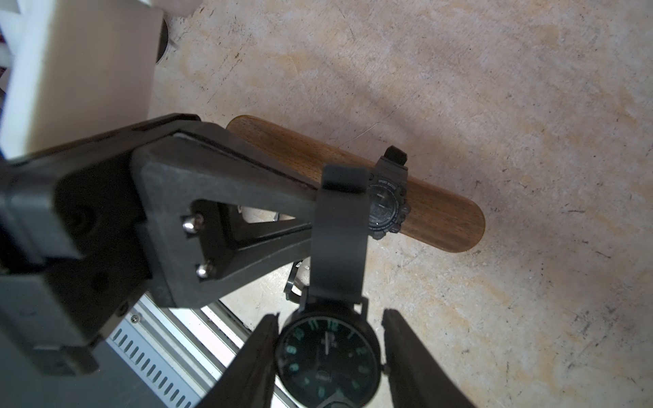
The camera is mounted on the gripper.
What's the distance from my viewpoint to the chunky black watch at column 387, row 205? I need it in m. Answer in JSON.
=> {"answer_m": 0.191}
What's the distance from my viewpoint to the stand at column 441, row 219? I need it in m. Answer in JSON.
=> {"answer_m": 0.204}
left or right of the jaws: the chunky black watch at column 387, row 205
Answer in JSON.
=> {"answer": "right"}
